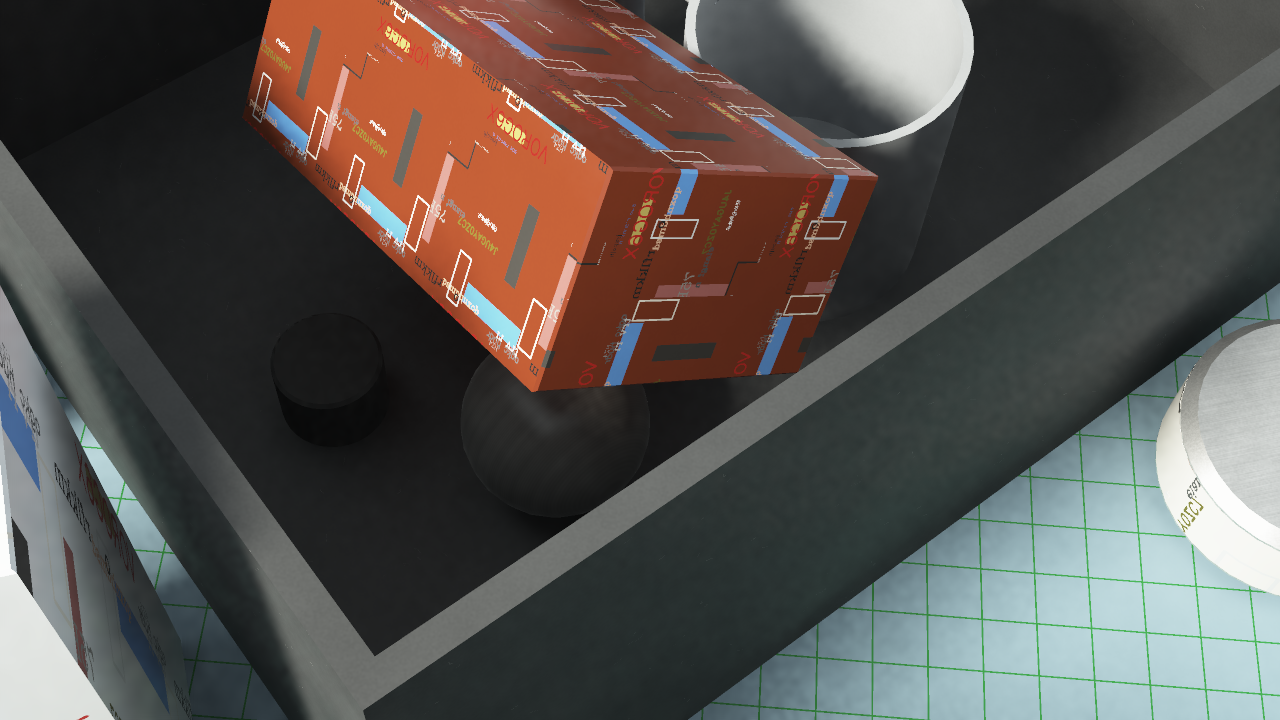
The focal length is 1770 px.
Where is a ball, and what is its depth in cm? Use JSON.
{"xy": [552, 441], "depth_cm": 50.3}
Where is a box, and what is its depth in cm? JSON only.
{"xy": [565, 182], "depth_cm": 41.5}
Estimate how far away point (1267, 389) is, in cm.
54.2
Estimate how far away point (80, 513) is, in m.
0.39
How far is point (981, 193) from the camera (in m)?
0.61
